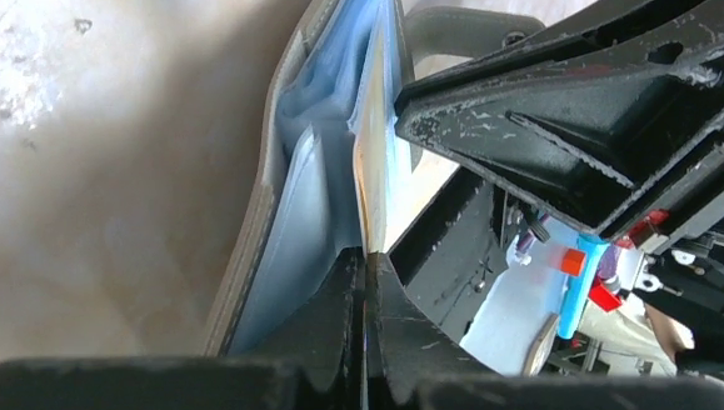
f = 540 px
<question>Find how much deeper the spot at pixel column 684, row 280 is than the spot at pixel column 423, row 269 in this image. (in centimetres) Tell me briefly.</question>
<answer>Just about 102.9 cm.</answer>
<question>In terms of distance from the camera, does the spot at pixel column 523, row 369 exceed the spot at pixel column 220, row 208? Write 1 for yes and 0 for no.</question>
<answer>1</answer>
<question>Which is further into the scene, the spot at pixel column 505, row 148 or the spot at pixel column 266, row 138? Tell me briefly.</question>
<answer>Looks like the spot at pixel column 505, row 148.</answer>
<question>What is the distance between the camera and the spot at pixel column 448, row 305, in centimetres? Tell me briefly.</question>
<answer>Its depth is about 32.7 cm.</answer>
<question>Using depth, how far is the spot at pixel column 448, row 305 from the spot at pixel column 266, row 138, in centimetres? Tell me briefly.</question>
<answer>About 23.5 cm, straight-line.</answer>
